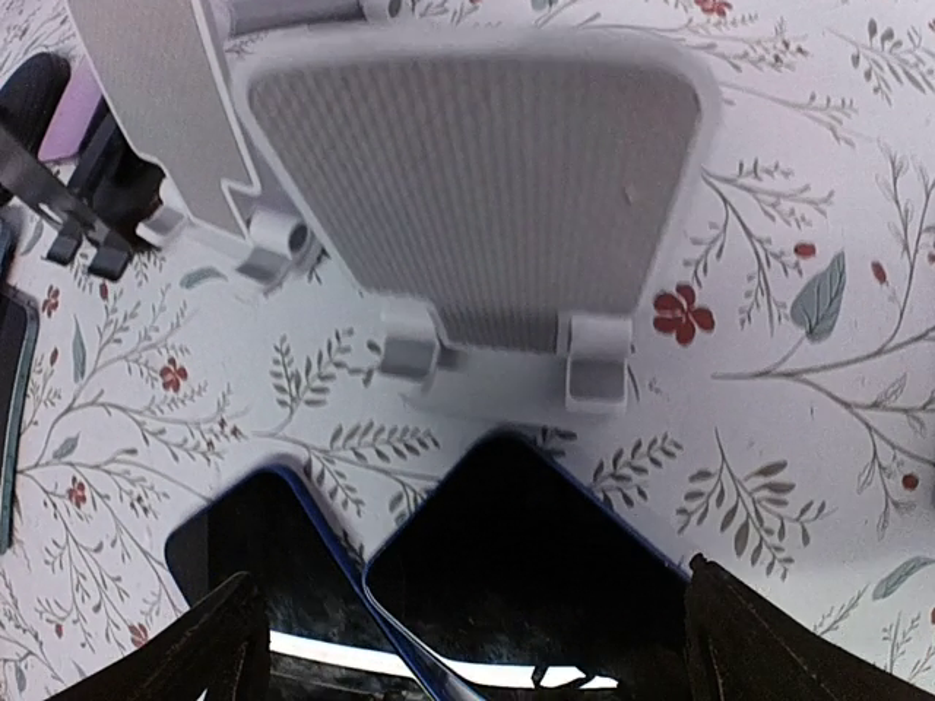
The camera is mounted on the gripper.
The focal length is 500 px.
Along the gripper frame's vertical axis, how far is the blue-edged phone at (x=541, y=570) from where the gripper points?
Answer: The TCP, moving up or down in the gripper frame to center on the blue-edged phone at (x=541, y=570), needs to go 2.6 cm down.
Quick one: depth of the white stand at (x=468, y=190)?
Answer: About 7.1 cm.
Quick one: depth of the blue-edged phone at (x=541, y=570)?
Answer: About 13.1 cm.
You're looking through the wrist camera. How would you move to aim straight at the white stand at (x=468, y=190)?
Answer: 0.2 cm left and 7.8 cm up in the gripper frame.
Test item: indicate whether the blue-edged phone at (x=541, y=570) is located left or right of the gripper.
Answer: Going by the photo, right.
